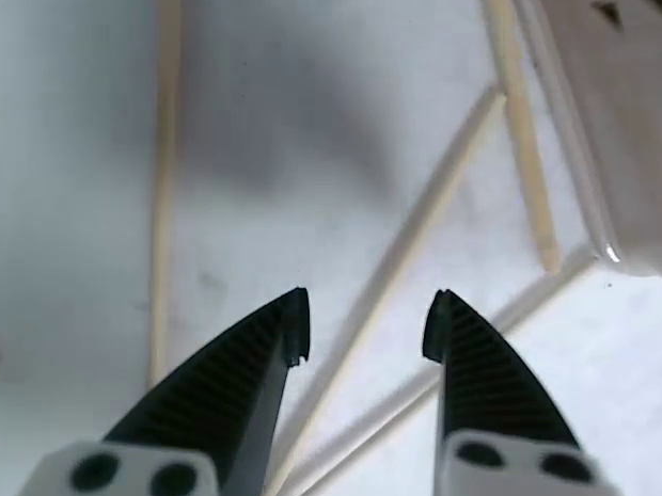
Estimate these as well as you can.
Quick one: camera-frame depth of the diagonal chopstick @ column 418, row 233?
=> 15.2cm.
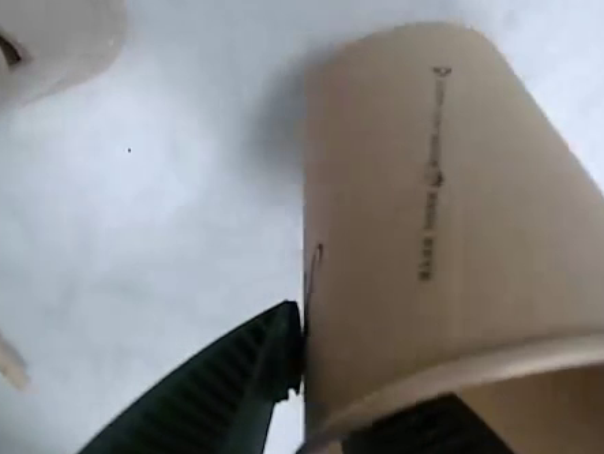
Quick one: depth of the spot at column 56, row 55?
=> 13.9cm.
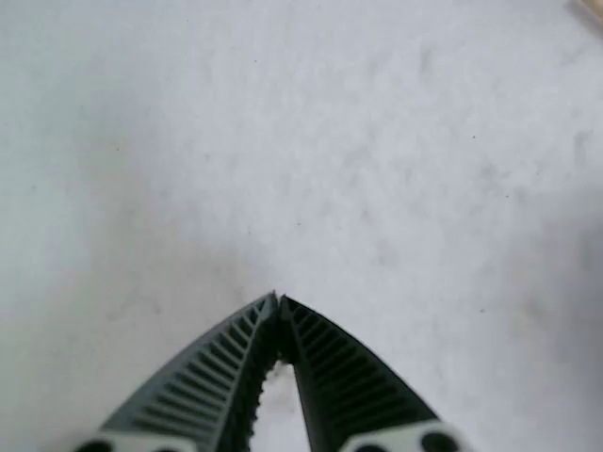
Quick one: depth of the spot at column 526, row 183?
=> 15.4cm.
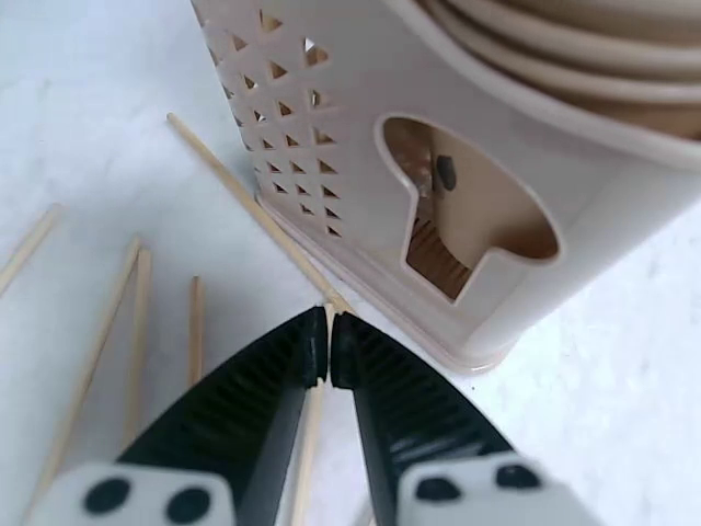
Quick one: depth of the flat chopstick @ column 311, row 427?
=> 20.2cm.
